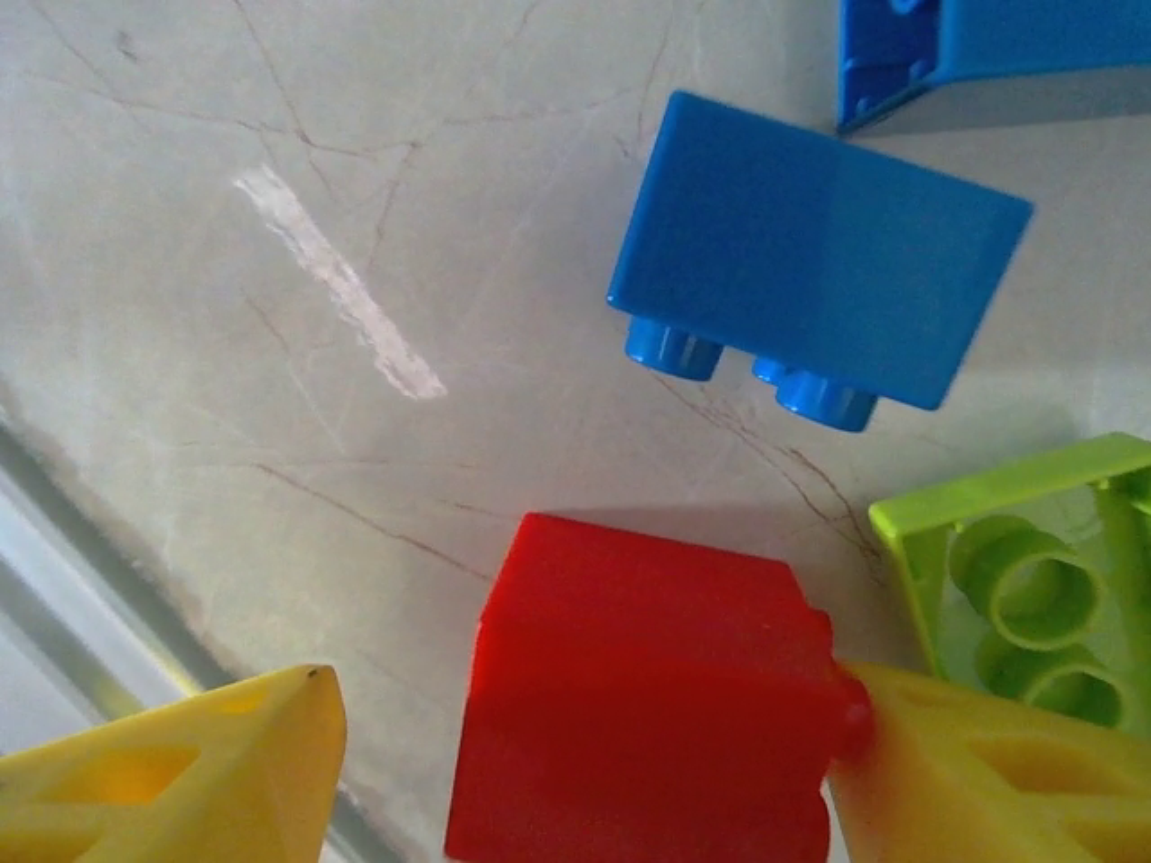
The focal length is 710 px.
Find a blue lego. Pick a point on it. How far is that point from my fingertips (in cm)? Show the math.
Where the fingertips would meet: pixel (578, 700), depth ~ 9.3 cm
Blue lego: pixel (813, 252), depth ~ 6.1 cm
Forward = object depth - fingertip depth = 6.1 - 9.3 = -3.2 cm
Right of the fingertips ~ 2.0 cm
Down from the fingertips ~ -5.1 cm
Total distance = sqrt(forward**2 + right**2 + down**2) = sqrt((-3.2)**2 + 2.0**2 + (-5.1)**2) = 6.3 cm
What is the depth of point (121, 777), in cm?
7.1
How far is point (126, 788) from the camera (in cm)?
7.2
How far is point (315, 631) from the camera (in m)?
0.110
